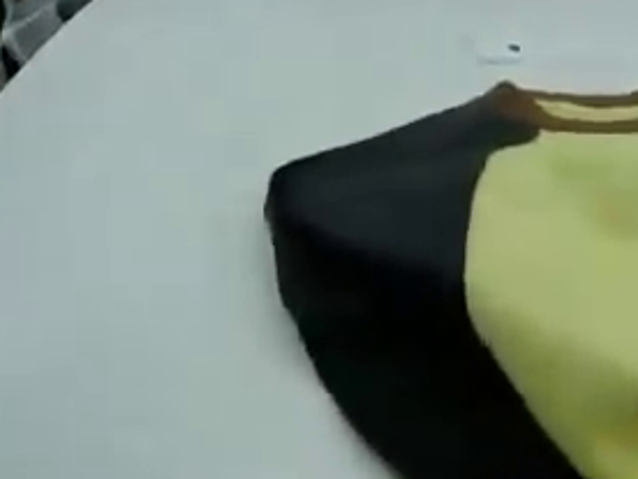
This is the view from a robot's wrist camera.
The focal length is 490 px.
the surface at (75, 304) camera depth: 7.6 inches
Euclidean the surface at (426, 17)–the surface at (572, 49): 5.1 inches
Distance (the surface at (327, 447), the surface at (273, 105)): 8.3 inches
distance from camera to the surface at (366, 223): 6.3 inches
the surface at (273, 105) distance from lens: 11.4 inches
